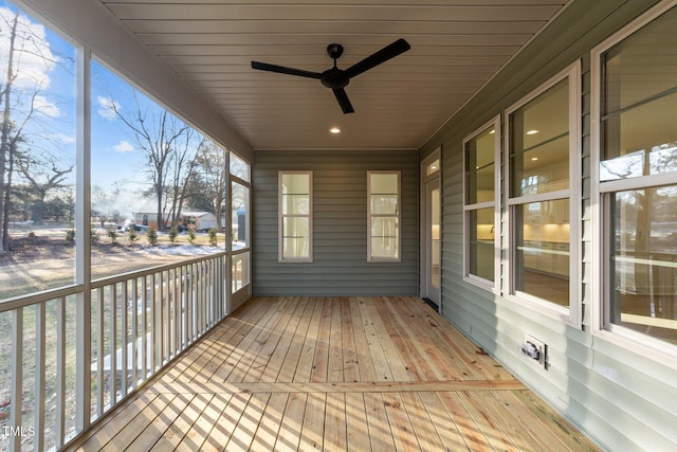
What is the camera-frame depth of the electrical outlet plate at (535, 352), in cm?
204.7
